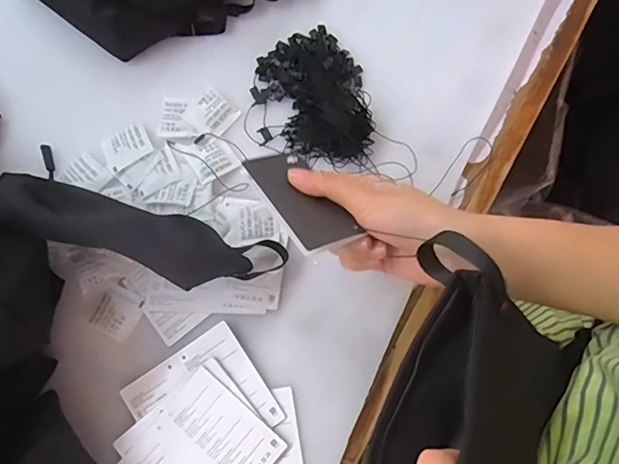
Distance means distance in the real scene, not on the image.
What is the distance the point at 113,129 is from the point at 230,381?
0.245m

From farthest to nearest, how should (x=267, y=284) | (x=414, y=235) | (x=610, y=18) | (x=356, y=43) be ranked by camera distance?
(x=610, y=18) > (x=356, y=43) > (x=267, y=284) > (x=414, y=235)

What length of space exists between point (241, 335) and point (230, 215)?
100mm

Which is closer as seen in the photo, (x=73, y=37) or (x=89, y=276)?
(x=89, y=276)

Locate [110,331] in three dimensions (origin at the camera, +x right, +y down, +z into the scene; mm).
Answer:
(-162, 81, 405)

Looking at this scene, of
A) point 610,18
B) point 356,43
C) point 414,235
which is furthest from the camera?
point 610,18

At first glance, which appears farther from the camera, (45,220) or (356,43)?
(356,43)

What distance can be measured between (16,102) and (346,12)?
1.026ft

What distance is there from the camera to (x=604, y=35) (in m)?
0.607

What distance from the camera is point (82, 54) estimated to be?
1.512 ft

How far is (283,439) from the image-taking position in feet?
1.241

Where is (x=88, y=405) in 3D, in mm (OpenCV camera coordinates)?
(-176, 138, 395)

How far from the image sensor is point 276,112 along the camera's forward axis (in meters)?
0.443

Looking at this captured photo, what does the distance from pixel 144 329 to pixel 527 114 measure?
0.377 m

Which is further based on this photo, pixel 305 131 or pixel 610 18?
pixel 610 18

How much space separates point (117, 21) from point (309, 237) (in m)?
0.277

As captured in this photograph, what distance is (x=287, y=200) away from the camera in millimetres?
327

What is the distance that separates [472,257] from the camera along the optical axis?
0.875 feet

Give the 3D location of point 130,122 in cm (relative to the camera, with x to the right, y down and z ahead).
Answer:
(-16.0, -9.8, 44.5)

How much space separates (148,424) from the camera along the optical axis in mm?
386

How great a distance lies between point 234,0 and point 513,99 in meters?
0.270

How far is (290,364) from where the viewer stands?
39.5cm

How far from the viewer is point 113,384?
0.397 m
